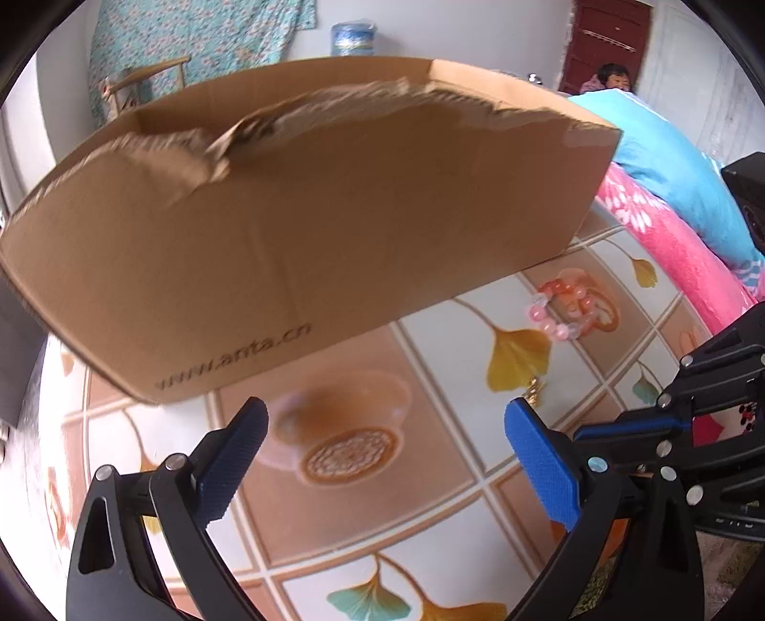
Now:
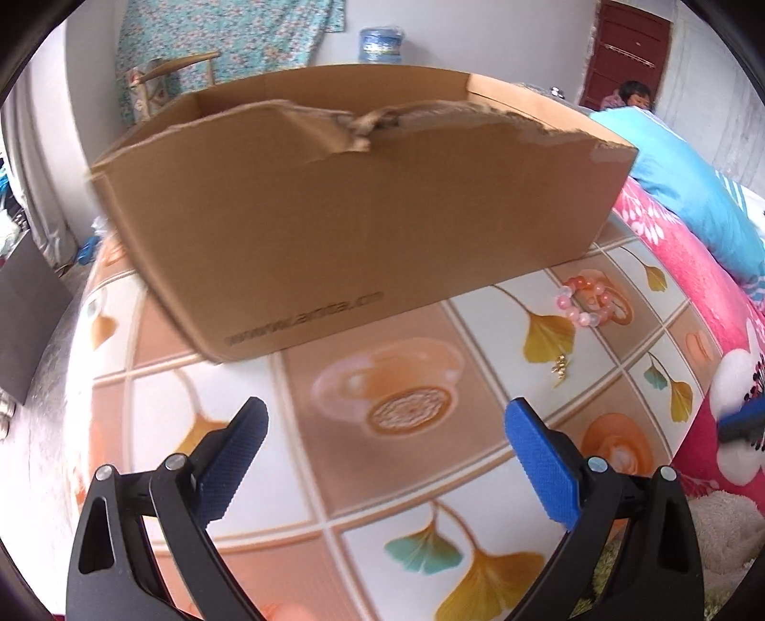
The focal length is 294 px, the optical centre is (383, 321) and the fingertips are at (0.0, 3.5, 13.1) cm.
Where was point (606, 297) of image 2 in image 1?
[589, 301]
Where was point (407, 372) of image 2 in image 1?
[345, 412]
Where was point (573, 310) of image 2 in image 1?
[549, 322]
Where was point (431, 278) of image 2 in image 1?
[372, 299]
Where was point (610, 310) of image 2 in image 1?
[593, 316]
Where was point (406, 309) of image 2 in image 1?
[347, 336]
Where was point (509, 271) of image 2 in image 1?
[473, 280]
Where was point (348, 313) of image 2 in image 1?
[277, 349]
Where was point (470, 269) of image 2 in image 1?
[421, 283]
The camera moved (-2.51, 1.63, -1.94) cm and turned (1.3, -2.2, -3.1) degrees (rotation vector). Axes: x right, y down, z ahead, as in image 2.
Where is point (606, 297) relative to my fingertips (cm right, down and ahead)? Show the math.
Same point in image 1: (589, 301)
Lens distortion: too large to triangulate
Estimated depth ≈ 17.5 cm
Right of the camera ≈ 16.9 cm
Down from the camera ≈ -1.8 cm
Offset = (right, down, depth) - fingertips = (16.9, -1.8, 17.5) - (0.0, 3.5, 13.1) = (16.9, -5.3, 4.4) cm
Between the fingers? no
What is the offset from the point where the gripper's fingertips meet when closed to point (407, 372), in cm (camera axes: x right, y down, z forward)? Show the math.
Same point in image 1: (345, 412)
Lens distortion: small
Corrected for the turn = (345, 412) rotated by (-1.3, 2.2, 3.1) degrees = (351, 417)
Shift in x = 351 - 407 = -56 px
Pixels from centre = 351 - 383 = -32 px
Depth = (focal length * move right - pixels from centre * move ahead) / shift = (294 * (-2.51) - (-32) * (-1.94)) / (-56) = (-737.94 - 62.08) / (-56) = -800.02 / (-56) = 14.3 cm
Right of the camera = (x - centre x) * depth / focal length = (407 - 383) * 14.3 / 294 = 1.2 cm
Down from the camera = (y - centre y) * depth / focal length = (372 - 321) * 14.3 / 294 = 2.5 cm
Offset = (right, down, depth) - fingertips = (1.2, 2.5, 14.3) - (0.0, 3.5, 13.1) = (1.2, -1.0, 1.2) cm
Between the fingers? maybe
